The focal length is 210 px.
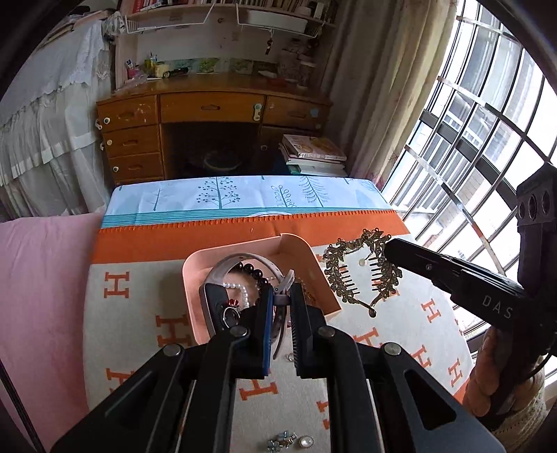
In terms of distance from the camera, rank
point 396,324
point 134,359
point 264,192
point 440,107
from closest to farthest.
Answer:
point 134,359
point 396,324
point 264,192
point 440,107

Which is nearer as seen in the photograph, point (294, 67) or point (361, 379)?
point (361, 379)

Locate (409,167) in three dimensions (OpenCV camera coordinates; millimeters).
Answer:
(609, -316, 814)

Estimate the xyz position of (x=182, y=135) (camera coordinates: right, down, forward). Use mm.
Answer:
(-579, -616, 1123)

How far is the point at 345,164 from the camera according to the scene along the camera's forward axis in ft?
2.935

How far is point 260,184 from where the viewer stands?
0.450m

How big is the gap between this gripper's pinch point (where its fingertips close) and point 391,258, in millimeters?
82

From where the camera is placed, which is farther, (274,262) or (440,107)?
(440,107)

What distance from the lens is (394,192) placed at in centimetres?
92.3

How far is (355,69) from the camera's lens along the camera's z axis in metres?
0.739

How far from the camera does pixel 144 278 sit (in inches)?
10.48

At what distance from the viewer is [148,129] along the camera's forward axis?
79.6cm

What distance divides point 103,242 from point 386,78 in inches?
36.73

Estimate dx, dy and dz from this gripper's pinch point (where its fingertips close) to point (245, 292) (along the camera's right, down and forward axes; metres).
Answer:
(-0.043, 0.042, 0.156)

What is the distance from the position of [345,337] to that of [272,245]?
246mm

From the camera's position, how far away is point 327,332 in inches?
3.02

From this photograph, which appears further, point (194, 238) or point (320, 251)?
point (320, 251)

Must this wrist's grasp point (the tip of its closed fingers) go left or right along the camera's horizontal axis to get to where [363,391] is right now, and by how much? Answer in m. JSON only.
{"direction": "right", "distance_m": 0.025}

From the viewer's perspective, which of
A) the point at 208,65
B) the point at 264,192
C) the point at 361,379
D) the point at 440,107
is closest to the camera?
the point at 361,379

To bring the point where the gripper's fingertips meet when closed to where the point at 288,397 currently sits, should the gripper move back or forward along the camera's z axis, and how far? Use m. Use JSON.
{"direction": "forward", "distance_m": 0.077}

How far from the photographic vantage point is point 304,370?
65 mm

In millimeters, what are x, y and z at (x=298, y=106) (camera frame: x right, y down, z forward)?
(102, -619, 891)

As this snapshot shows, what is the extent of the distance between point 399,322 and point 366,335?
76 millimetres

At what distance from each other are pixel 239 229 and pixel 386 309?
11.17 inches

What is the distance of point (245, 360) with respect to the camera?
0.068 m

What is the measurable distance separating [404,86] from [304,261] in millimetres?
685

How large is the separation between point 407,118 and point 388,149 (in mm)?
143
